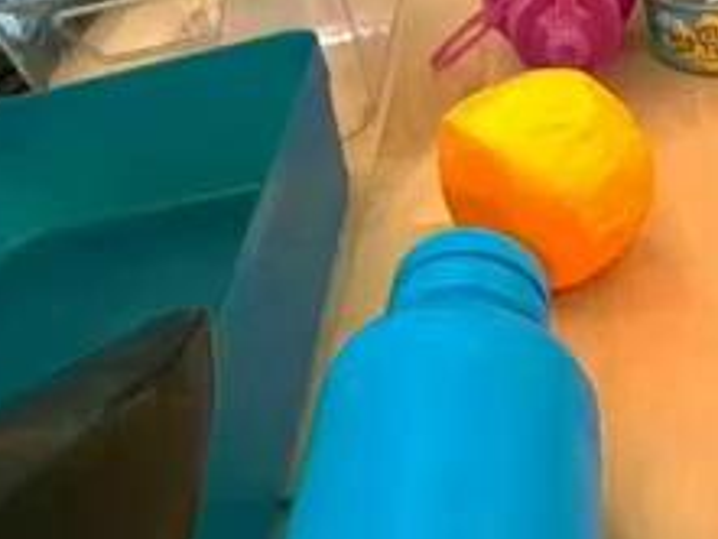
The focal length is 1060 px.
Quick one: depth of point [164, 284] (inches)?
about 18.5 in
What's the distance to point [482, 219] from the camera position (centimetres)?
about 36.9 cm
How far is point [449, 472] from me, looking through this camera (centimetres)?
about 22.9 cm
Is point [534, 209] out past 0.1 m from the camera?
yep
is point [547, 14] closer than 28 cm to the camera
nope
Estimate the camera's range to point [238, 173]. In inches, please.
about 20.0 in
